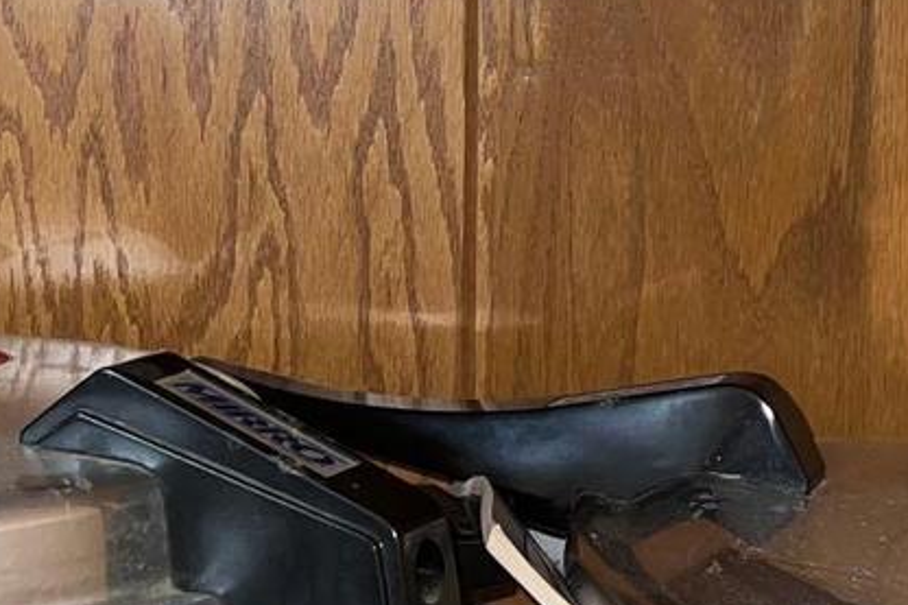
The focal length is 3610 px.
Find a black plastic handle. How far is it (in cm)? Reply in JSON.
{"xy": [577, 437], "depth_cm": 106.0}
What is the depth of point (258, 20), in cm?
119.8
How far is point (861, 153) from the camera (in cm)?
122.6
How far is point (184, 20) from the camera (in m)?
1.195
